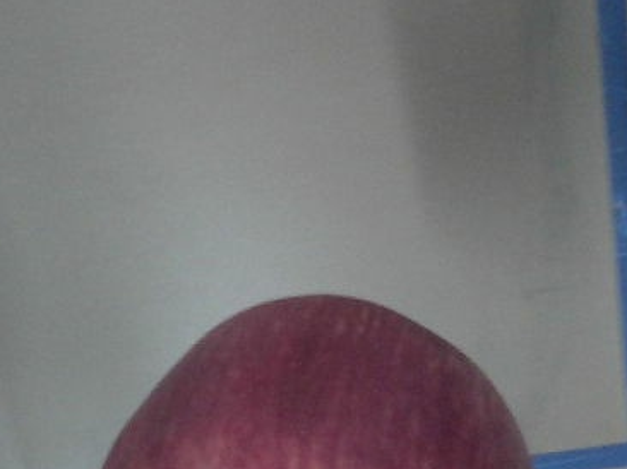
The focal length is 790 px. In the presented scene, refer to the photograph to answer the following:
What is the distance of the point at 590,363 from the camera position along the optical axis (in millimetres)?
294

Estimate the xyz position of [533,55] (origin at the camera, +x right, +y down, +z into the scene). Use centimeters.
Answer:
(7.3, -6.0, 27.4)

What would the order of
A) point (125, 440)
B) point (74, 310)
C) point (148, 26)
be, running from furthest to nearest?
point (74, 310) → point (148, 26) → point (125, 440)

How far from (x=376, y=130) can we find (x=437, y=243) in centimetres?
4.6

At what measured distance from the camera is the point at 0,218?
0.290 metres

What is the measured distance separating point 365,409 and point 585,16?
0.192m

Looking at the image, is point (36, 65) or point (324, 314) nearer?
point (324, 314)

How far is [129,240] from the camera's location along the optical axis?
0.954ft

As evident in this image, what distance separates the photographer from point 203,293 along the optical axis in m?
0.294

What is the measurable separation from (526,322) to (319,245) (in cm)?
8.0

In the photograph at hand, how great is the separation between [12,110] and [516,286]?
19.3 centimetres

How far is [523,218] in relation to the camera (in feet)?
0.934

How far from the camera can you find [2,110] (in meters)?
0.283

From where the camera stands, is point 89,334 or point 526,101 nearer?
point 526,101

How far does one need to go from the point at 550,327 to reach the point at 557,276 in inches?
0.76

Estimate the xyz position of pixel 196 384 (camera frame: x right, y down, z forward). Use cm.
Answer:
(-2.0, 2.6, 13.4)

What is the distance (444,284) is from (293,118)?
0.081m

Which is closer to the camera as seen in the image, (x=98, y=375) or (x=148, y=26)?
(x=148, y=26)

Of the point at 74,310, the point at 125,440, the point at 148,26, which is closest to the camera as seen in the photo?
the point at 125,440

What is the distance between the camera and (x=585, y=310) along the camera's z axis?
0.953ft

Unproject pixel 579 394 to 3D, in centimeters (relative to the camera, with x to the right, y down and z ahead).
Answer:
(9.8, 5.9, 29.7)

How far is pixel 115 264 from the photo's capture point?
29.3cm

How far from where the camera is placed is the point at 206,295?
0.294m
